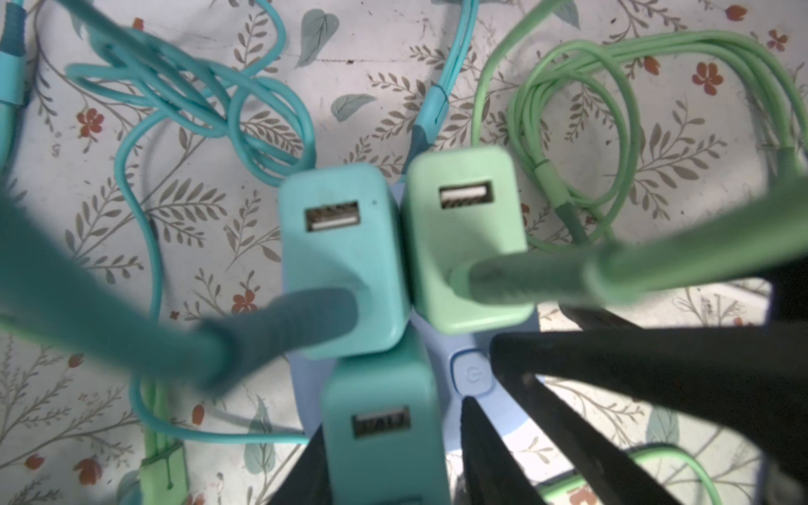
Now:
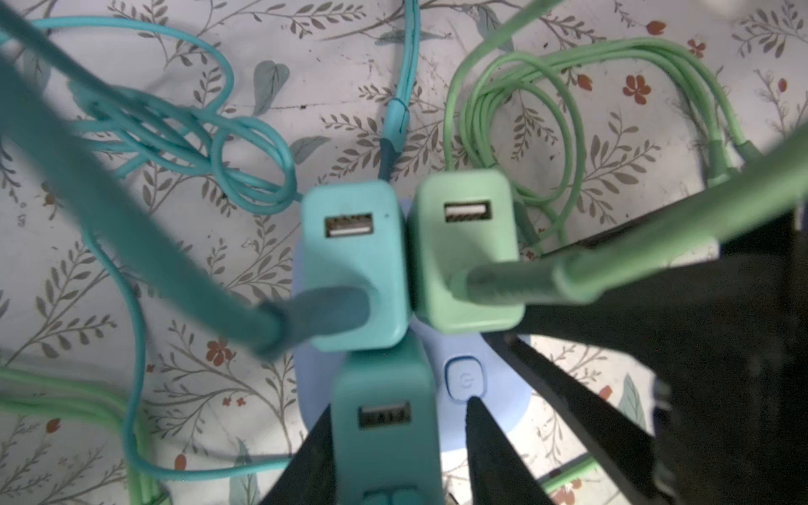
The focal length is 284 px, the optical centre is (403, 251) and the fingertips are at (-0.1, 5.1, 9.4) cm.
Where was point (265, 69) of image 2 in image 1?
[314, 18]
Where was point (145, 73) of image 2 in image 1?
[190, 9]
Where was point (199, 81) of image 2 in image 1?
[245, 23]
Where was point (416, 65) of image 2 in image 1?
[473, 29]
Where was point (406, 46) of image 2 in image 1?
[464, 8]
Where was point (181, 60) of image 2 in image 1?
[227, 0]
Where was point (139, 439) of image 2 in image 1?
[146, 394]
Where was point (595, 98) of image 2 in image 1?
[661, 83]
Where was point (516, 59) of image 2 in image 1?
[578, 49]
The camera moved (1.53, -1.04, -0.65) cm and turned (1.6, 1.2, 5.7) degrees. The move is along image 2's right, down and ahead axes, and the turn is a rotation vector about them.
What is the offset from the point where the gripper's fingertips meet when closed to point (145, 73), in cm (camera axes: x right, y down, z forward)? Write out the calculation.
Same point in image 1: (190, 9)
Lens distortion: small, but non-square pixels can throw off triangulation
Estimated depth: about 15.2 cm
Right of the camera: about -13.9 cm
Down from the camera: about -8.9 cm
Offset = (right, down, depth) - fingertips = (-13.9, -8.9, 15.2) - (-0.1, 5.1, 9.4) = (-13.8, -14.0, 5.8) cm
Between the fingers? no
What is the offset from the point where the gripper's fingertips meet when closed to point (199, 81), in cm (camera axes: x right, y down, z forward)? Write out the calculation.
Same point in image 1: (245, 23)
Lens distortion: small, but non-square pixels can throw off triangulation
Estimated depth: about 15.3 cm
Right of the camera: about -11.0 cm
Down from the camera: about -8.6 cm
Offset = (right, down, depth) - fingertips = (-11.0, -8.6, 15.3) - (-0.1, 5.1, 9.4) = (-10.9, -13.7, 5.9) cm
Between the fingers? no
